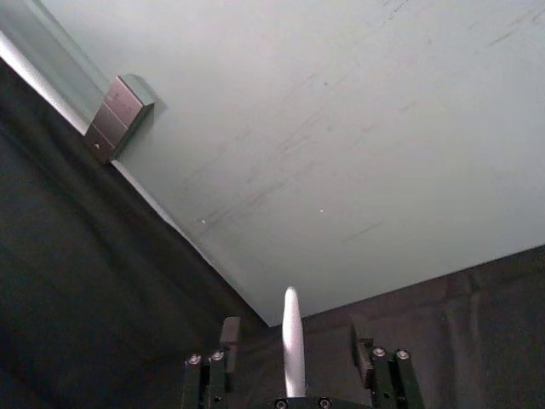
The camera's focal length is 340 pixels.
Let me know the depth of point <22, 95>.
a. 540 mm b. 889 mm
b. 889 mm
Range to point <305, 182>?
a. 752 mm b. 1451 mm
a. 752 mm
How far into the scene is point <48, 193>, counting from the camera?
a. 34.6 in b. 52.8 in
a. 34.6 in
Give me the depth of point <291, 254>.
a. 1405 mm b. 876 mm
b. 876 mm
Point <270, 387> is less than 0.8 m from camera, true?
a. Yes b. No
a. Yes
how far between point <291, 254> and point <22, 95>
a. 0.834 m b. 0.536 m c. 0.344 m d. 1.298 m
a. 0.834 m
